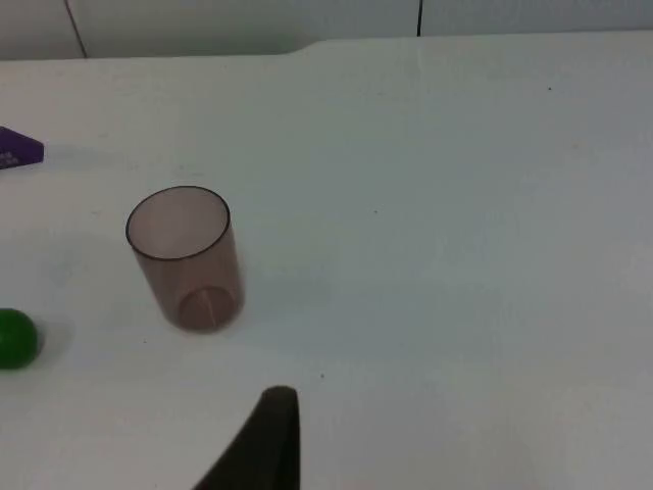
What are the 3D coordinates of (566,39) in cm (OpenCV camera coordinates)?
(27.8, -25.8, 72.4)

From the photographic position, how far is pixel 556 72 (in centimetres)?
68.0

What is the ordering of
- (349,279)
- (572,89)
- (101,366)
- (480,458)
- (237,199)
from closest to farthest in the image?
(480,458) → (101,366) → (349,279) → (237,199) → (572,89)

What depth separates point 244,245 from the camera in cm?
52.8

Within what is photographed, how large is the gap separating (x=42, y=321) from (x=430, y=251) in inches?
12.28

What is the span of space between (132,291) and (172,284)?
4.20 inches

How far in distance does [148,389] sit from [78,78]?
43.0cm

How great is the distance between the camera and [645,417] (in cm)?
41.3

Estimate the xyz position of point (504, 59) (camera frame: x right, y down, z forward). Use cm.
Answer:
(20.1, -22.8, 70.2)

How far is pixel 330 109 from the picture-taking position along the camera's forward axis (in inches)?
25.72

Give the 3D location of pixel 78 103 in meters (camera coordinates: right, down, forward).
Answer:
(-0.266, -0.172, 0.676)

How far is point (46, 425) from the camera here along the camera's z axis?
42.6cm

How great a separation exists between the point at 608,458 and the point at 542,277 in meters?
0.149

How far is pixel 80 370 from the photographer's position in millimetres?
454

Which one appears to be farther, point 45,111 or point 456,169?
point 45,111

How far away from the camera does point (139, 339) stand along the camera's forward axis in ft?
1.539

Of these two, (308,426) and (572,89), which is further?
(572,89)

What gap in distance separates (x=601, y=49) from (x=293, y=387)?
1.773 feet

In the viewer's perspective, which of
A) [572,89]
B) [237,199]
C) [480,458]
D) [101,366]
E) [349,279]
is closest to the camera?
[480,458]

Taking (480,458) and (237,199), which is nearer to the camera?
(480,458)

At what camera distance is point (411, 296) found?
486mm

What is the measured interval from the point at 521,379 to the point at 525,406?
0.021 meters

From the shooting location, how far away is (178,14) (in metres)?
0.730
